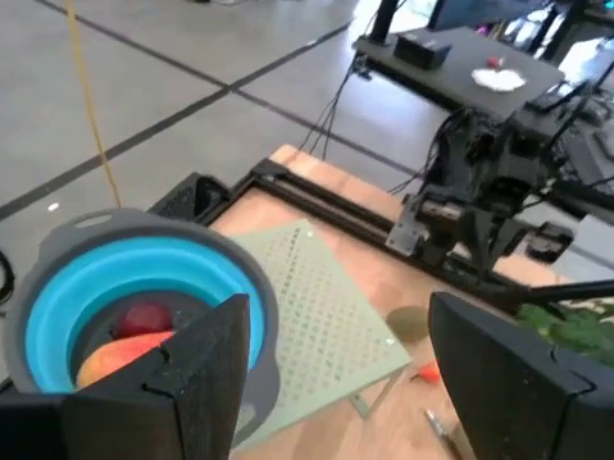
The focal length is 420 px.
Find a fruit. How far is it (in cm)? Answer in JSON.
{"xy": [149, 318], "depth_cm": 35.5}
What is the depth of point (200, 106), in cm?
267.8
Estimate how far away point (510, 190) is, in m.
0.50
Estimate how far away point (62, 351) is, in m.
0.33
